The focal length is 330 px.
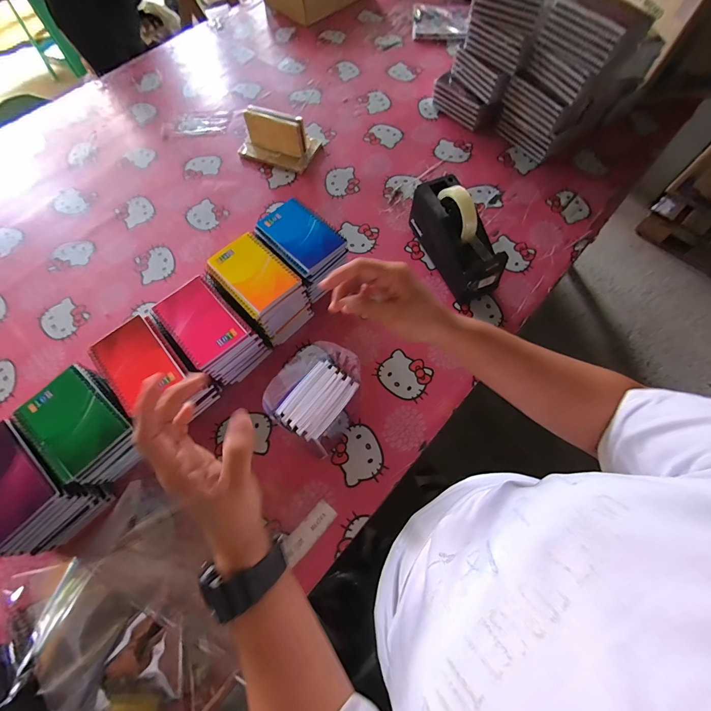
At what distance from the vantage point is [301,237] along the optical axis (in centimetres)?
53.4

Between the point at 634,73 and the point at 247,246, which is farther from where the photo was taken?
the point at 634,73

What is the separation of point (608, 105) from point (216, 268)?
836 mm

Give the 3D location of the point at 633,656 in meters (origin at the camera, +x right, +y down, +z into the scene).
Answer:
(0.126, 0.137, 0.151)

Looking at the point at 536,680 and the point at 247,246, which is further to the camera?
the point at 247,246

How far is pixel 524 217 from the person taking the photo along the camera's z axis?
64.5 cm

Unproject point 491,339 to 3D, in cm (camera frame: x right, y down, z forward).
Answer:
(13.1, -1.5, 32.1)

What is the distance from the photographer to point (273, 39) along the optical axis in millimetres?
927

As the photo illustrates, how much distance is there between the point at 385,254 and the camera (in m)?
0.632

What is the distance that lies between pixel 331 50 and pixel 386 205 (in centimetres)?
56.9

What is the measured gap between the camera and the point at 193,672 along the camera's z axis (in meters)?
0.401

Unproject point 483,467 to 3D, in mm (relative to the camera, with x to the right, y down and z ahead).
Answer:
(378, 331, 982)

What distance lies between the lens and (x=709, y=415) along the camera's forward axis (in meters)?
0.244

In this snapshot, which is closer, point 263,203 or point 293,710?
point 293,710

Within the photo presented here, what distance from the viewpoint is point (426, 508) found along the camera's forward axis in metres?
0.419

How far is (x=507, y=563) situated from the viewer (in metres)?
0.220

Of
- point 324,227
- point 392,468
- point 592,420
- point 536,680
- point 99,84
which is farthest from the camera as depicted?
point 99,84

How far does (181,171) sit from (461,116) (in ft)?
2.080

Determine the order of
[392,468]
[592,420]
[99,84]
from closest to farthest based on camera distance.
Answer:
[592,420] → [392,468] → [99,84]

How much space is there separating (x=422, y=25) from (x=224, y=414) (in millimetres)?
1148

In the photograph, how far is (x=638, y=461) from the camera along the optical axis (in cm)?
27.6

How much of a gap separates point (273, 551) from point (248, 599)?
0.036 metres

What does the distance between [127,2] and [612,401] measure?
210.3 centimetres
